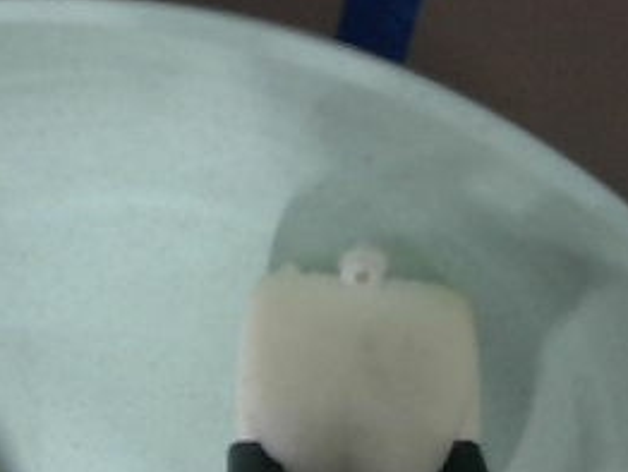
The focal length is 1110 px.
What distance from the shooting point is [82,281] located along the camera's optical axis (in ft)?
0.58

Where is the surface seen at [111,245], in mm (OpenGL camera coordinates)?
(-31, -1, -172)

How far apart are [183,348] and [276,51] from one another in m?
0.07

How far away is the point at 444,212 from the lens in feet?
0.52

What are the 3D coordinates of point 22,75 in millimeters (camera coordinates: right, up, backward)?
(-40, 22, -151)

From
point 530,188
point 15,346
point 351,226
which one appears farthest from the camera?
point 15,346

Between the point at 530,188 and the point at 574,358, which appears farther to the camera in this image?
the point at 574,358

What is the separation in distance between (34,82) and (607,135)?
0.08 meters

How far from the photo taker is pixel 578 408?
0.18m

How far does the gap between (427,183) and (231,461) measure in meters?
0.05

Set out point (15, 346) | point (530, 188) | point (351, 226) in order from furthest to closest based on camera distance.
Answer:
point (15, 346)
point (351, 226)
point (530, 188)

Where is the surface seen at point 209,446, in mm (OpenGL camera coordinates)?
(-18, -36, -196)

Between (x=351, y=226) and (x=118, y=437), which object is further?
(x=118, y=437)

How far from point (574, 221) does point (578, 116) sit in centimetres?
1.8

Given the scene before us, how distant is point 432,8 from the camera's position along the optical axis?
14.5cm

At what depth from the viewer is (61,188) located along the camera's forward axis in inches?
6.54

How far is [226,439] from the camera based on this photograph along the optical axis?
0.20m

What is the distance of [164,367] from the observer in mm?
186

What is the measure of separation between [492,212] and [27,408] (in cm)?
9.2

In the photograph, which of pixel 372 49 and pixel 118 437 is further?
pixel 118 437

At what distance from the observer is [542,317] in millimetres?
167

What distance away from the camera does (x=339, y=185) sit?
0.16m
